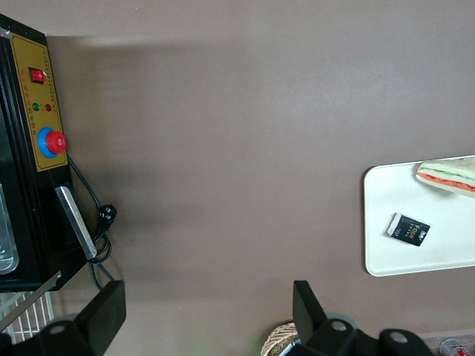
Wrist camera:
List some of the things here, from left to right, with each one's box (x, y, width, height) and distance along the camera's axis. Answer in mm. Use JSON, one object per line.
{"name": "black machine", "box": [0, 15, 86, 276], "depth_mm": 478}
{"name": "white wire rack", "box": [0, 272, 61, 71], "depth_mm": 450}
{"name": "white tray", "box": [364, 162, 111, 115], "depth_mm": 648}
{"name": "sandwich", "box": [416, 156, 59, 42], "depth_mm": 529}

